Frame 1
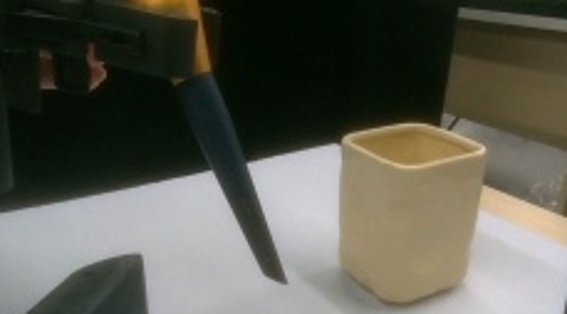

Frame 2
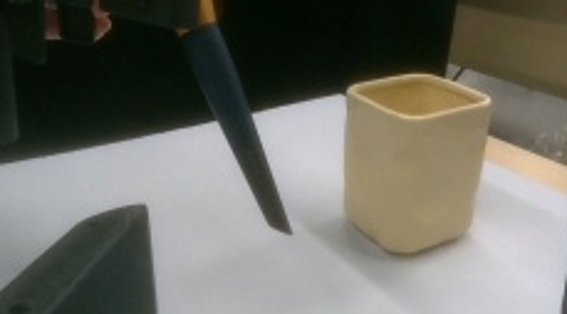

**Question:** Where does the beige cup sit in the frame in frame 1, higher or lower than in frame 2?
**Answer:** lower

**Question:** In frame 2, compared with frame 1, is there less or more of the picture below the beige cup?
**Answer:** more

